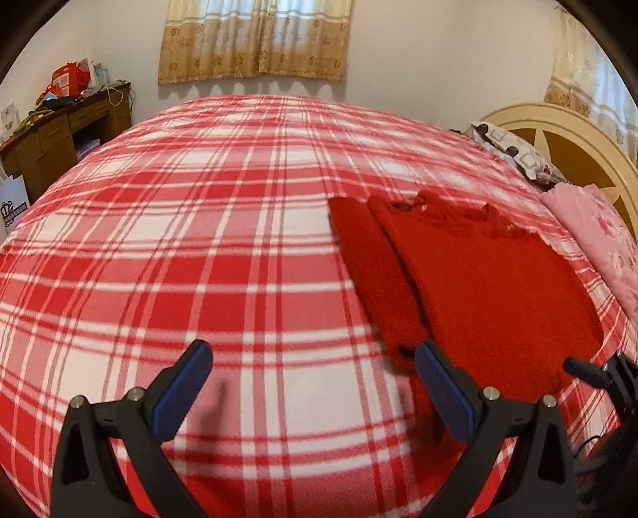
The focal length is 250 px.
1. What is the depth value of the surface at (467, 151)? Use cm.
71.8 centimeters
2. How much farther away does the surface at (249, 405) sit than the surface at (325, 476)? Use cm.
2.4 centimeters
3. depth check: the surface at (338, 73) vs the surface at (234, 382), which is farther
the surface at (338, 73)
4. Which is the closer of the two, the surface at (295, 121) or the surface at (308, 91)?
the surface at (295, 121)
